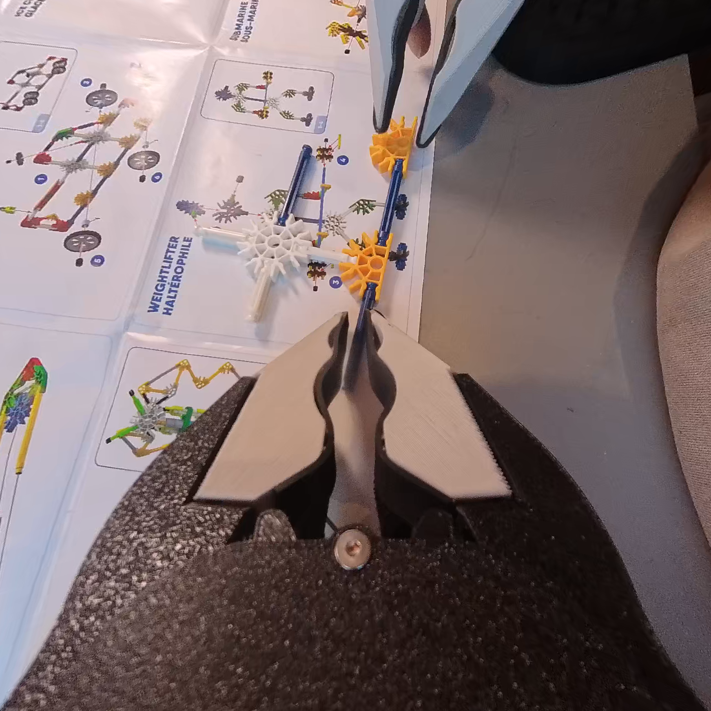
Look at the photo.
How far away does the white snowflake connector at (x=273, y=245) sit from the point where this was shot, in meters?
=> Looking through the camera, the white snowflake connector at (x=273, y=245) is about 0.167 meters away.
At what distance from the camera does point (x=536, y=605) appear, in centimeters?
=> Along the camera's viewing axis, point (x=536, y=605) is 4.6 centimeters out.
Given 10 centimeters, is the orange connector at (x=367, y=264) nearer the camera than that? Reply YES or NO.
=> NO
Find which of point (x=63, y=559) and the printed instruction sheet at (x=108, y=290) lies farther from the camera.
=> Checking point (x=63, y=559) against the printed instruction sheet at (x=108, y=290), the farther from the camera turns out to be the printed instruction sheet at (x=108, y=290).
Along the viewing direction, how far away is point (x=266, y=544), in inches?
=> The range from the camera to point (x=266, y=544) is 2.1 inches.
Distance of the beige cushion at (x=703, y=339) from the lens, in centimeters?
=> The beige cushion at (x=703, y=339) appears at a camera distance of 12.9 centimeters.
